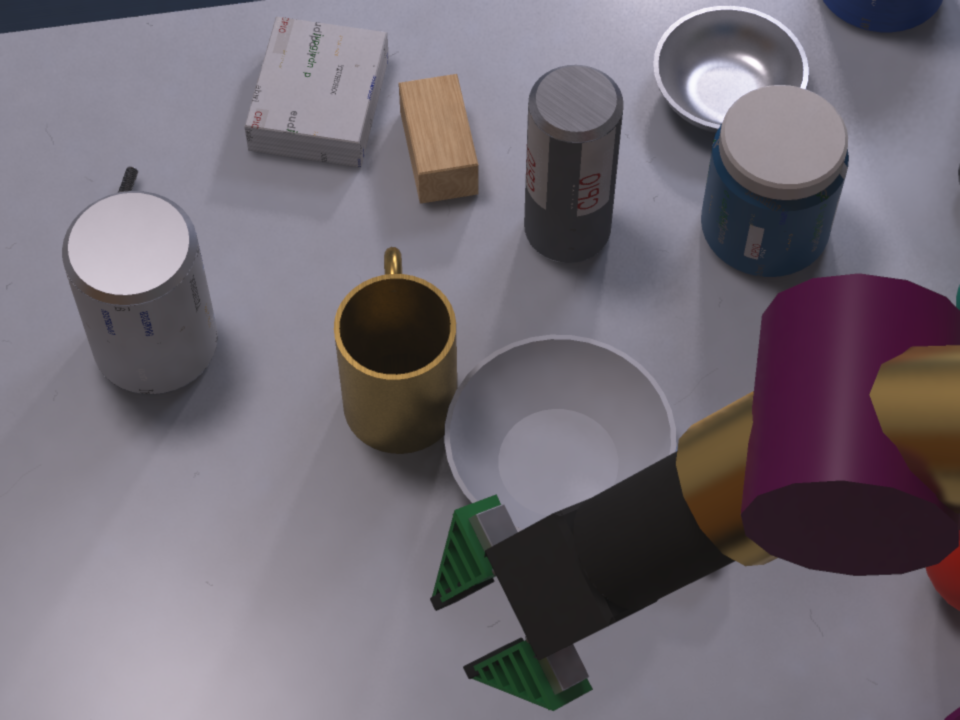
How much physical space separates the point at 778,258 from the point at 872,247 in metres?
0.07

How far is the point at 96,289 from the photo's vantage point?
1126 millimetres

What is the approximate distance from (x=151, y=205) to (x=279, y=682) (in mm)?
271

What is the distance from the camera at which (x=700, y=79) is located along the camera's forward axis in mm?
1326

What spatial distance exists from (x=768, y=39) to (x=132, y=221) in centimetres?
43.4

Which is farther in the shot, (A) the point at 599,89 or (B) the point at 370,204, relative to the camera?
(B) the point at 370,204

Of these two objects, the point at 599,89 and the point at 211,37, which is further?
the point at 211,37

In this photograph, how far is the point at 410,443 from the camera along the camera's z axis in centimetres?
119.0

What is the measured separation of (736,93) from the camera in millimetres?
1320

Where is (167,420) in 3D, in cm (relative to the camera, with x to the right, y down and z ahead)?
(-18.1, 3.5, 121.1)

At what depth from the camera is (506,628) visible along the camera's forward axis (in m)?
1.15

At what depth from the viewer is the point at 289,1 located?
53.60 inches

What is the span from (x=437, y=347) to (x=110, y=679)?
262 mm

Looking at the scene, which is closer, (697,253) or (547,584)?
(547,584)

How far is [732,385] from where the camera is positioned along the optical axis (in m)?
1.22

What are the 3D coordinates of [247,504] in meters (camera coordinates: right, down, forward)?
(-0.132, 0.082, 1.185)

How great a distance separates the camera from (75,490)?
3.901ft

